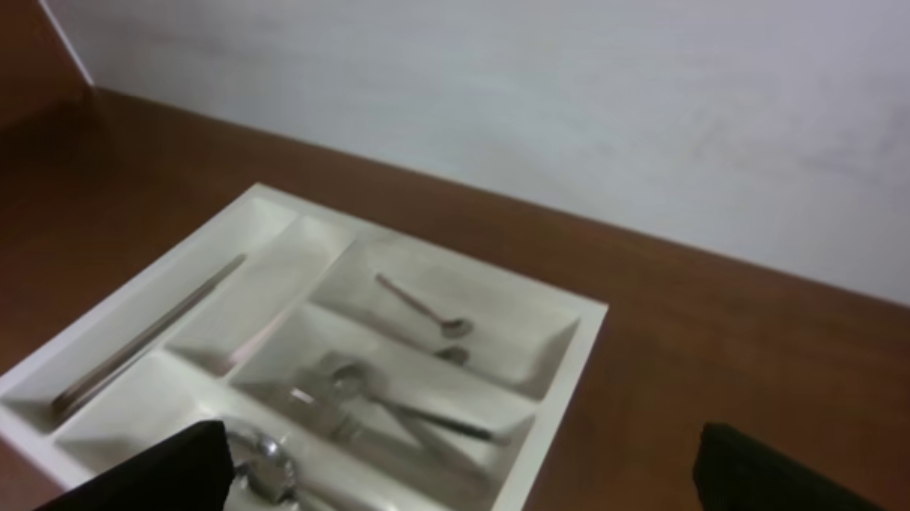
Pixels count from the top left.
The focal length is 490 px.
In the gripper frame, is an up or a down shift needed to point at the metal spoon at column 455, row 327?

Down

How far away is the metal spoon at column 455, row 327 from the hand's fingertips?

About 15.2 inches

